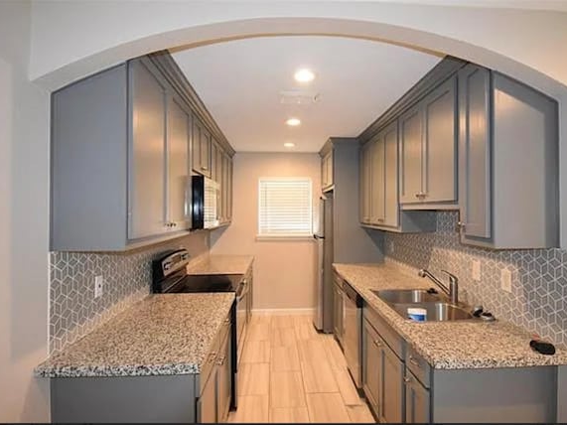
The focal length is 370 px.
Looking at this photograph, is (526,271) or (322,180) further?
(322,180)

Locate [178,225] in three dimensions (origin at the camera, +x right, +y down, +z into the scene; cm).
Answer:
(-68, 9, 238)

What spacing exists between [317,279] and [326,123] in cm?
211

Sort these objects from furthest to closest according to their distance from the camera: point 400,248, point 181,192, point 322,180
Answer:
point 322,180, point 400,248, point 181,192

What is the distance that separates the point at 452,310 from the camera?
259cm

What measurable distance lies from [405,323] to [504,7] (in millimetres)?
1626

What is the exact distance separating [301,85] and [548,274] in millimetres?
1817

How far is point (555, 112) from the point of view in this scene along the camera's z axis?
5.58ft

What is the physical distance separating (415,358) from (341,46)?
5.47 feet

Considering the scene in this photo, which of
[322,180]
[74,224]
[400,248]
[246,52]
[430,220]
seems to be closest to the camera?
[74,224]

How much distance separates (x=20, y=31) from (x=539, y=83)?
2235mm

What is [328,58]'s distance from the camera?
6.77 ft

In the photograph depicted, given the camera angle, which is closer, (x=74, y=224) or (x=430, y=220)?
(x=74, y=224)

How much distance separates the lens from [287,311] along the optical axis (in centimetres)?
541

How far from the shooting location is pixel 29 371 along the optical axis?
151 cm

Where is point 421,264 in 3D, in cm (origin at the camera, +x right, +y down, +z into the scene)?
(126, 48, 331)

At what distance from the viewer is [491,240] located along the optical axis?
1729 millimetres

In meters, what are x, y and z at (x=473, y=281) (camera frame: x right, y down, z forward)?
(1.29, 0.47, 2.46)

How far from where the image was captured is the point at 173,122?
7.53ft

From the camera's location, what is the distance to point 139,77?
5.79ft

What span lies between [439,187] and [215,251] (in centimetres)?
374

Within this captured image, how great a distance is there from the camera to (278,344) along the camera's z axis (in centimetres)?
428

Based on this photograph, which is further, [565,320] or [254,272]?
[254,272]
